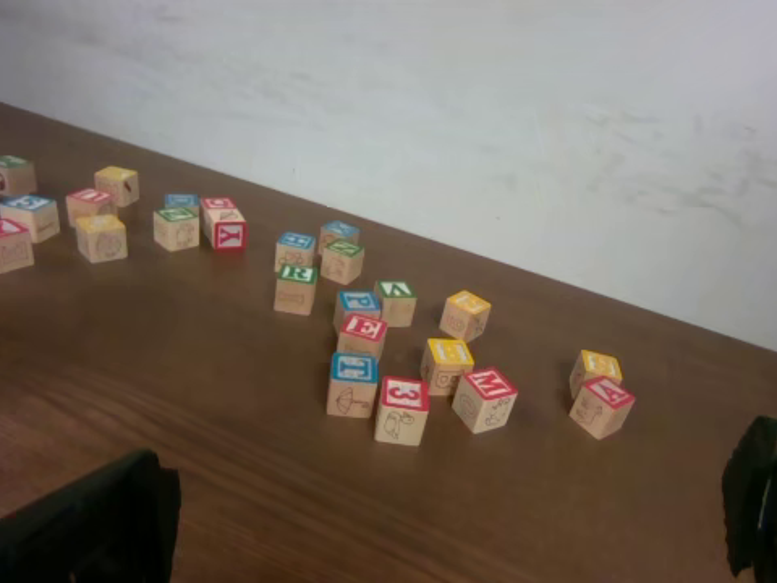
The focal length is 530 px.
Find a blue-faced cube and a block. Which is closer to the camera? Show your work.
Blue-faced cube: pixel (33, 211), depth ~ 44.4 cm
Block: pixel (403, 404), depth ~ 33.0 cm
Comparison: 33.0 < 44.4
Closer: block
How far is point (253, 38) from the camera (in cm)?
61.1
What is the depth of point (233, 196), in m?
0.634
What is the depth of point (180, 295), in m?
0.432
